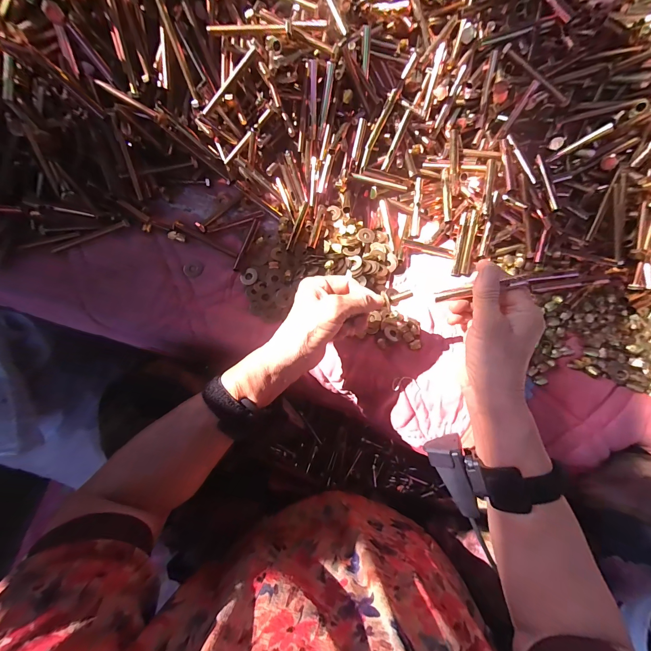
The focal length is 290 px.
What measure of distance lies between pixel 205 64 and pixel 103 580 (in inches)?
21.22

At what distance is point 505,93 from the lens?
0.382 m

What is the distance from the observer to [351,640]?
0.214 meters

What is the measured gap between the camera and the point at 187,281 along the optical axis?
0.389 metres

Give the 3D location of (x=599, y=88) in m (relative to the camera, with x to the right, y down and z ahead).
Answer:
(0.360, -0.311, 0.378)

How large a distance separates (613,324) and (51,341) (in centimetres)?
87.6

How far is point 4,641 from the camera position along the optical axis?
0.151m

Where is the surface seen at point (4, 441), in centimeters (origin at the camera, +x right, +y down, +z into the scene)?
(-51.2, 18.6, 45.9)

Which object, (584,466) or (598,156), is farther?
(598,156)

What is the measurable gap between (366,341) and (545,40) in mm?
444

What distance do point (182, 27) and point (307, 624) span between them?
62.0cm

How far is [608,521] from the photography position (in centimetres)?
31.1

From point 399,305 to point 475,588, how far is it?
36.6cm

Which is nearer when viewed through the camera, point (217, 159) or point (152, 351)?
point (152, 351)

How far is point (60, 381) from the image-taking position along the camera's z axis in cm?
51.7

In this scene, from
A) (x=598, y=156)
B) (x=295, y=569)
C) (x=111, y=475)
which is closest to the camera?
(x=111, y=475)

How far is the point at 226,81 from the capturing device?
14.54 inches

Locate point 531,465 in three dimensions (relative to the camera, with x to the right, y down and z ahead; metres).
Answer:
(0.171, 0.116, 0.239)

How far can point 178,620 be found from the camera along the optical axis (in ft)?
0.691

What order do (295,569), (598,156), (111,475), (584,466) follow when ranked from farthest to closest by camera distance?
(598,156) → (584,466) → (295,569) → (111,475)

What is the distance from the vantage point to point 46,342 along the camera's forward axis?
49.9 cm

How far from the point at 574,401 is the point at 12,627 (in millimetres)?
523
